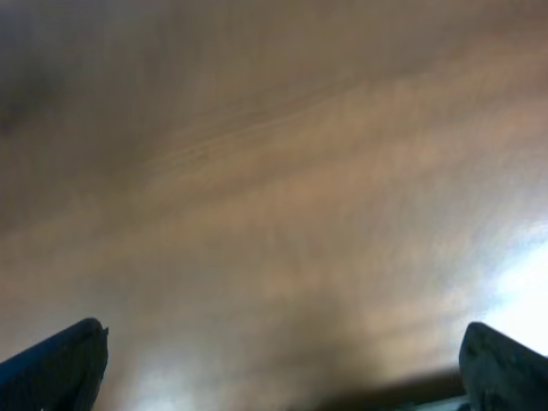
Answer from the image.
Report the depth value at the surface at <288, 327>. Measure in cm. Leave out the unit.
40.9
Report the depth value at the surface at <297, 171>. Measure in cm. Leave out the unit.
40.6
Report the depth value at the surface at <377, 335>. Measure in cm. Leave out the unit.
38.8
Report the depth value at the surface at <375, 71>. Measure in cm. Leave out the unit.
38.7
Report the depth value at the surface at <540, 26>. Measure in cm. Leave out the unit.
35.2
